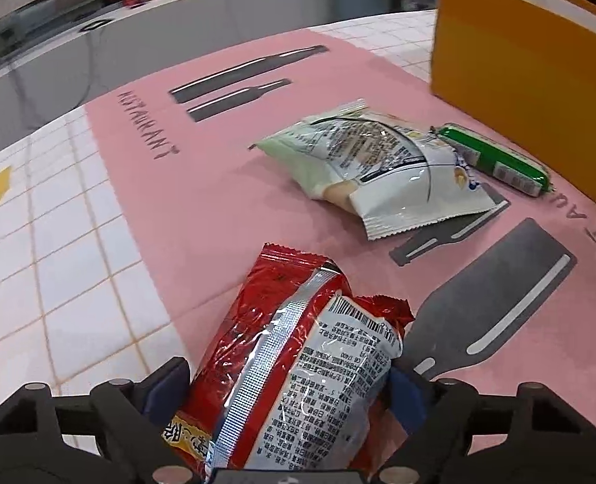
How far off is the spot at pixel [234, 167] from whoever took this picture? ~23.8 centimeters
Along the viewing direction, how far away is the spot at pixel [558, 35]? ~18.1 centimeters
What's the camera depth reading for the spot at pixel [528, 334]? ~15.2 centimeters
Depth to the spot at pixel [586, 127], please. ~19.8 centimeters
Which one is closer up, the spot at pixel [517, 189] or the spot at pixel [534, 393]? the spot at pixel [534, 393]
